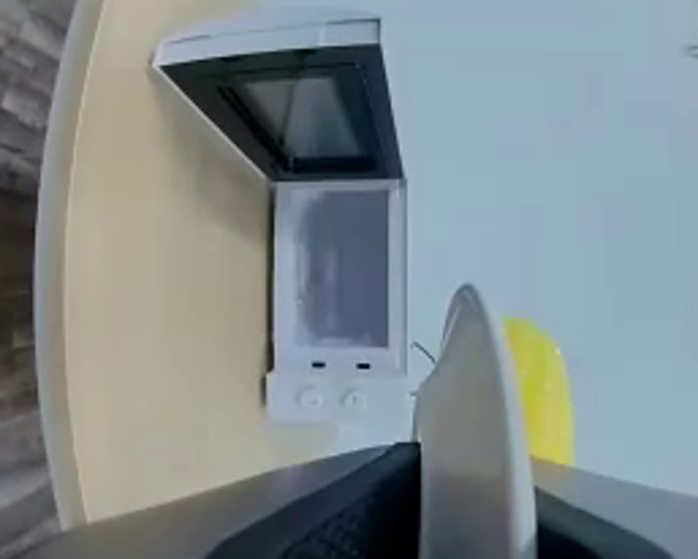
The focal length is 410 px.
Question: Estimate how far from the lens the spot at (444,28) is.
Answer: Depth: 109.3cm.

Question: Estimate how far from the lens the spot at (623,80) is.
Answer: Depth: 100.0cm.

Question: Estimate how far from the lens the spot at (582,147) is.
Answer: Depth: 103.7cm.

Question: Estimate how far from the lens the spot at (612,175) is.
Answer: Depth: 102.4cm.

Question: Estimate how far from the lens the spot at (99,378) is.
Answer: Depth: 32.6cm.

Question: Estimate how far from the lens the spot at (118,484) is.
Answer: Depth: 33.6cm.

